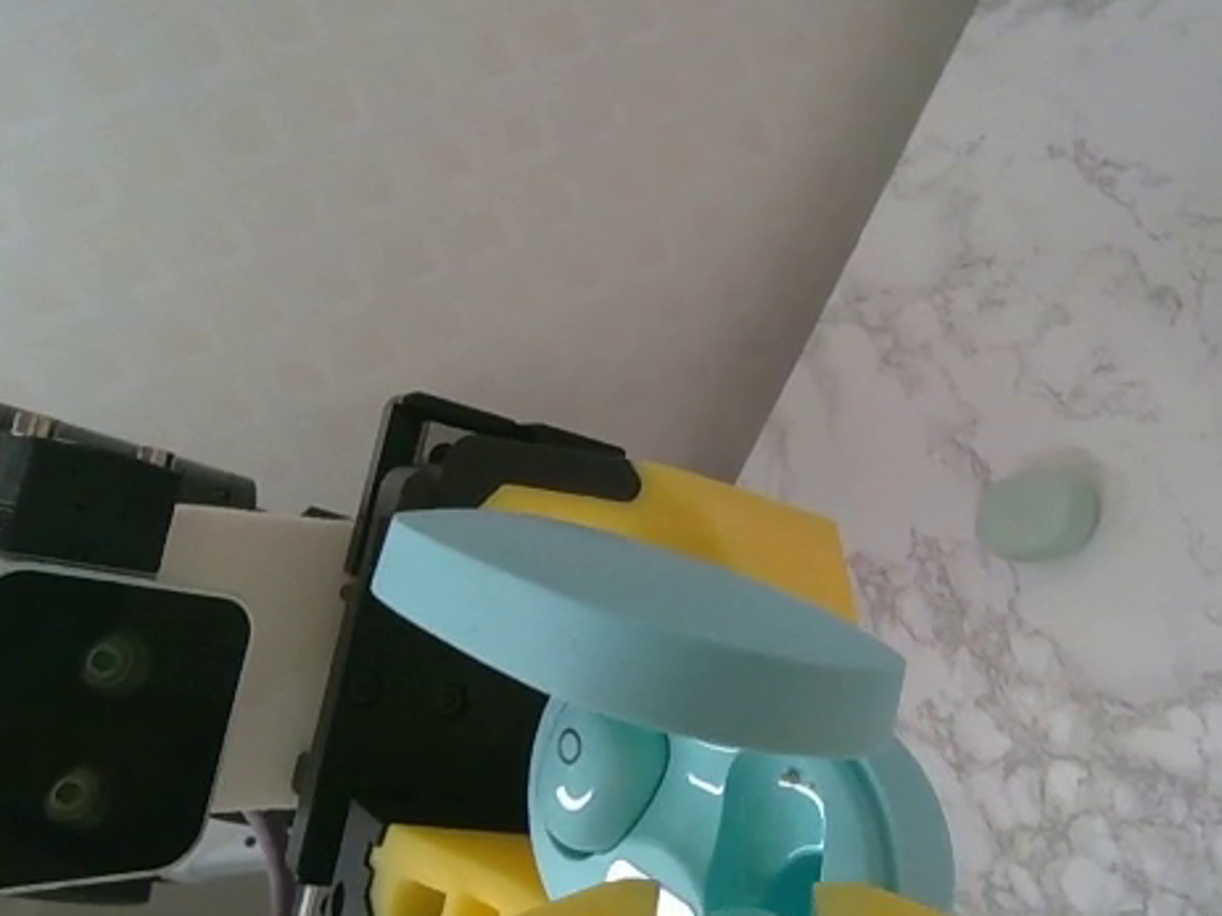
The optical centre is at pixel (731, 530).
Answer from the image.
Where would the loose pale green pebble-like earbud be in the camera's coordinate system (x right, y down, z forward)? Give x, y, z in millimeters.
149, -8, 502
